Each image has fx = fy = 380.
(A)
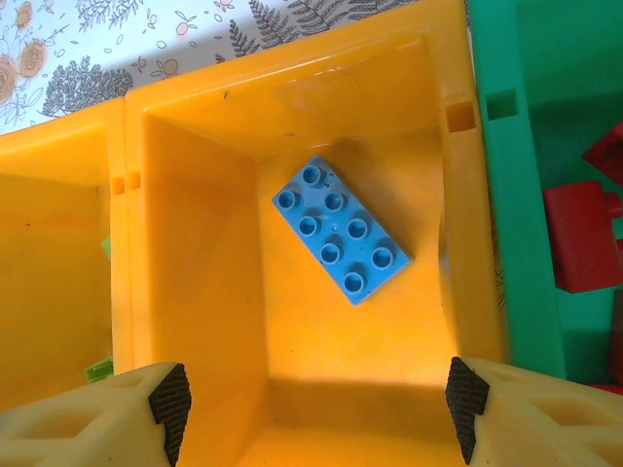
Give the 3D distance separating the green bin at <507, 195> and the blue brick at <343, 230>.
Roughly 0.085 m.
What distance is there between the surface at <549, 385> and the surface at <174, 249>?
Roughly 0.128 m.
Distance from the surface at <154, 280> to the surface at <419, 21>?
Roughly 0.121 m.
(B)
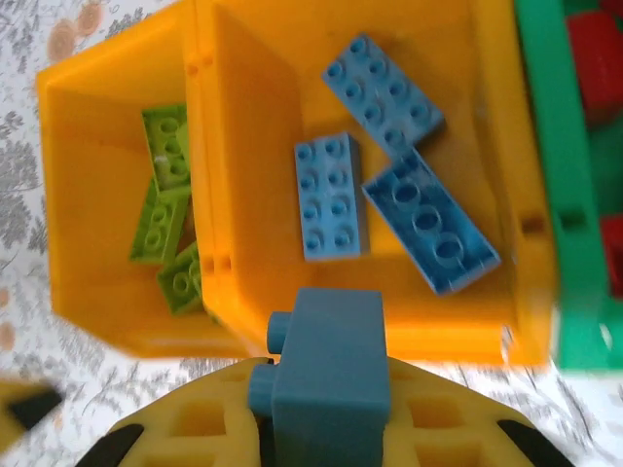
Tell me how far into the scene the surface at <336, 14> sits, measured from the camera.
Roughly 0.180 m.
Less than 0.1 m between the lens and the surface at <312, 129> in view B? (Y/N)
N.
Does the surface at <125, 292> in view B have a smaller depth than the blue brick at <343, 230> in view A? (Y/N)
N.
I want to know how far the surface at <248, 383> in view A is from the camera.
Roughly 0.185 m.
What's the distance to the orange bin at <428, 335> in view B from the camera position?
Roughly 0.157 m.
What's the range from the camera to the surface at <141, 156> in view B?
Roughly 0.265 m.
